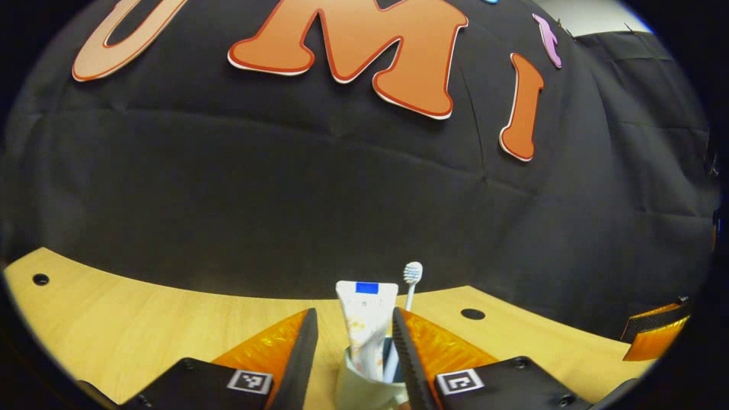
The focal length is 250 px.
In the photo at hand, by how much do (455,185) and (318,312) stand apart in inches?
14.84

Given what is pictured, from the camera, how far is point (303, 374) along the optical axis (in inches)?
3.59

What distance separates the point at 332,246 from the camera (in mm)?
404

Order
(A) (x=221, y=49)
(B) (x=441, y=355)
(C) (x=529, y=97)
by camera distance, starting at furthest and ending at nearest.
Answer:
(C) (x=529, y=97) → (A) (x=221, y=49) → (B) (x=441, y=355)

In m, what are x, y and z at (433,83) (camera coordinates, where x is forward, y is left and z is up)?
(0.361, -0.120, 0.237)

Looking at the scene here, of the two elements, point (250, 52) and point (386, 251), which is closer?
point (250, 52)

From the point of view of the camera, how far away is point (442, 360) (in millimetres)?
83

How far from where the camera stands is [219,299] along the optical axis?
1.165 feet

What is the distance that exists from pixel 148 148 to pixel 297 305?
15.64 inches

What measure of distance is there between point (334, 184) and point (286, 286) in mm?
228

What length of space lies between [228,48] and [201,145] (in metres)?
0.168

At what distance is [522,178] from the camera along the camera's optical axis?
0.533m

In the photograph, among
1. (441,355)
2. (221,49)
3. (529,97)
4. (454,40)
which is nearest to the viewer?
(441,355)

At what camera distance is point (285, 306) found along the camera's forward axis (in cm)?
39.4

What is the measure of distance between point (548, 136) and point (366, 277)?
26.04 inches

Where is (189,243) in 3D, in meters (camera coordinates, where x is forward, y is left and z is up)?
(0.310, 0.277, -0.070)

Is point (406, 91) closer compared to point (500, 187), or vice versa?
point (406, 91)

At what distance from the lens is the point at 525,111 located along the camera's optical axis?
1.536 feet

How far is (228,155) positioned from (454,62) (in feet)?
1.421

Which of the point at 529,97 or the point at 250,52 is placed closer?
the point at 250,52

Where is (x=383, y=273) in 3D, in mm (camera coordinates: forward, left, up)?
(467, -39, -156)

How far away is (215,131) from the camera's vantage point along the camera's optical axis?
0.910 feet

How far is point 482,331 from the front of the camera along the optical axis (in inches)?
15.52
